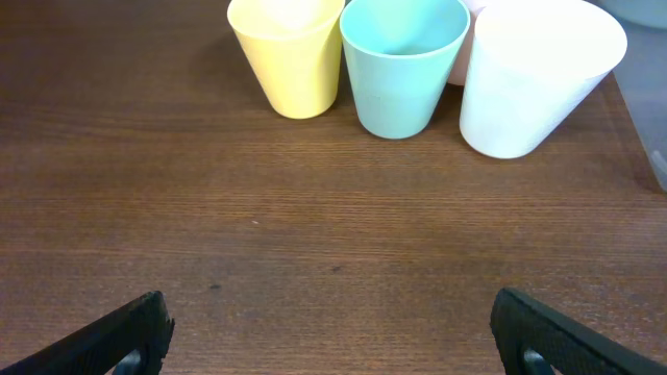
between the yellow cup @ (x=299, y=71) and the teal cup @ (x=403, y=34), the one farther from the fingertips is the teal cup.
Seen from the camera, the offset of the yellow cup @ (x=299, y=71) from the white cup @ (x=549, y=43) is 14.9 centimetres left, 0.5 centimetres down and 3.5 centimetres forward.
